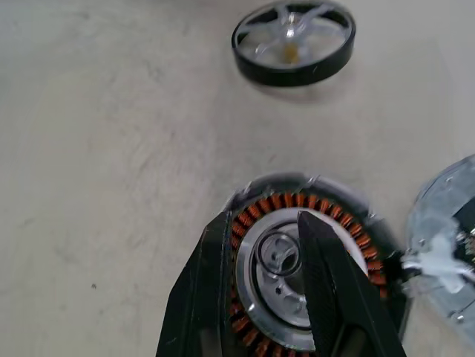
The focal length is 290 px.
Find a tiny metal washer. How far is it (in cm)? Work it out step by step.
Pixel: (291, 22)
Edges: (231, 45), (353, 42)
Size in pixels = sqrt((353 - 231)^2 + (45 - 42)^2) = 122 px
Real size: about 8.1 cm
Depth = focal length * real size / size in pixels = 290 * 8.1 / 122 = 19.3 cm
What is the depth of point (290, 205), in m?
0.141
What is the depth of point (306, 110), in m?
0.205
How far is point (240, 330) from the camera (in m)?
0.115
